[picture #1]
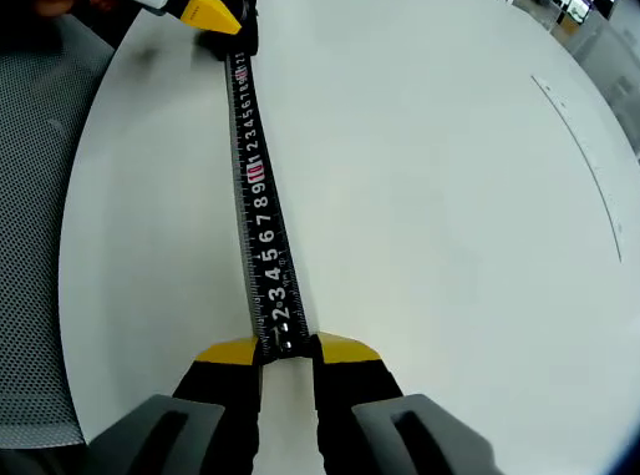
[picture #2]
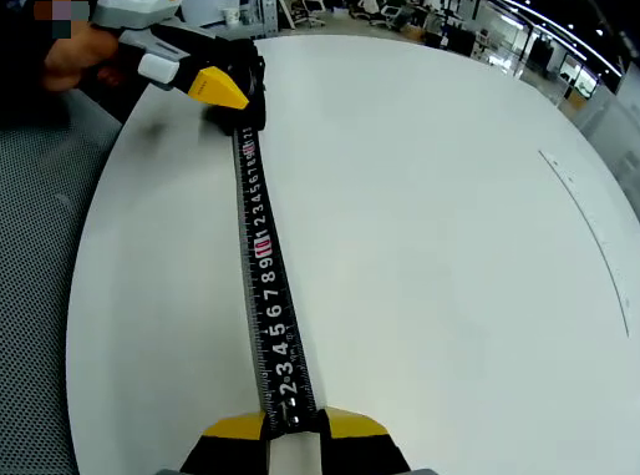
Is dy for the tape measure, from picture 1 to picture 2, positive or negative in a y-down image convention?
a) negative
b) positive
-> b)
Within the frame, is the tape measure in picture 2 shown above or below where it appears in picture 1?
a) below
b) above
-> a)
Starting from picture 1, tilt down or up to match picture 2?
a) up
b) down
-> a)
